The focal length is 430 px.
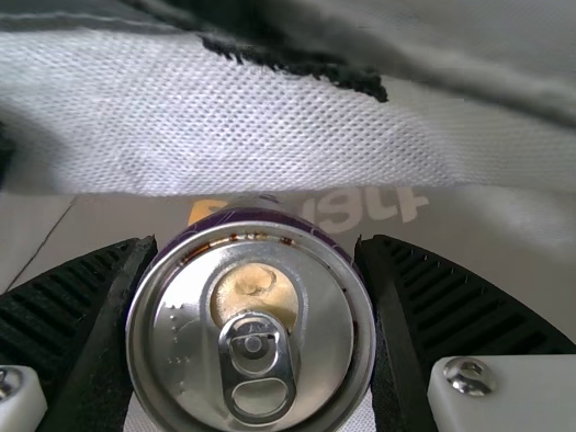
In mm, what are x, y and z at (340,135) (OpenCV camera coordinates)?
(10, -15, 83)

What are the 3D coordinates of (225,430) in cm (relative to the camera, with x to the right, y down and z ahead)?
(-1.4, 4.7, 9.3)

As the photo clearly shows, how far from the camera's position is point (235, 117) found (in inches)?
3.22

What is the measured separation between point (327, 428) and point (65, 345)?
58mm

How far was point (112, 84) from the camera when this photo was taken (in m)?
0.080

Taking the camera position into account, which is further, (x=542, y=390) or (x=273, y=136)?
(x=273, y=136)

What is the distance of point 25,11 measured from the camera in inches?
2.94

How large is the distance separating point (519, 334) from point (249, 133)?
2.43 inches

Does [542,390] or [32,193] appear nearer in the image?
[542,390]

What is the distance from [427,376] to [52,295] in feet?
0.248

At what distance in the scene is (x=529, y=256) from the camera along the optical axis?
0.738 feet

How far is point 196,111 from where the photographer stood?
8.2 centimetres

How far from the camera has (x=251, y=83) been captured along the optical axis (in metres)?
0.077

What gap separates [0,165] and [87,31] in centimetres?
3.1

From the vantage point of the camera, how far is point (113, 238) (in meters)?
0.235

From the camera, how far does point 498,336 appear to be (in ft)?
0.252

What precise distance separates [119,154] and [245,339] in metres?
0.048

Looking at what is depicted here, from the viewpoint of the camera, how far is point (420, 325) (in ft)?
0.269

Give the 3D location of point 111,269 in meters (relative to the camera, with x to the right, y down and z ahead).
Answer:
(-0.041, 0.012, 0.101)

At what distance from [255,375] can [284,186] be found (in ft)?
0.132
